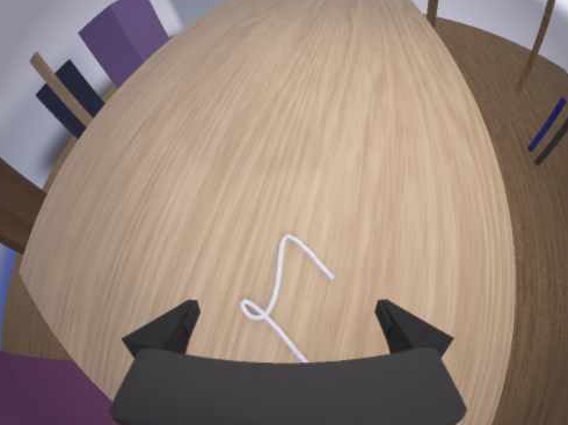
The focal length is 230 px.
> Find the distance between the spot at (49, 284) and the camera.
Roughly 11.8 in.
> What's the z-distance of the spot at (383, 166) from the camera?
Roughly 10.3 in.
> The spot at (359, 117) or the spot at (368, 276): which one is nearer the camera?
The spot at (368, 276).
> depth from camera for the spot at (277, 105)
Roughly 13.7 in.
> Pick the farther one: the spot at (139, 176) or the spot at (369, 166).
The spot at (139, 176).
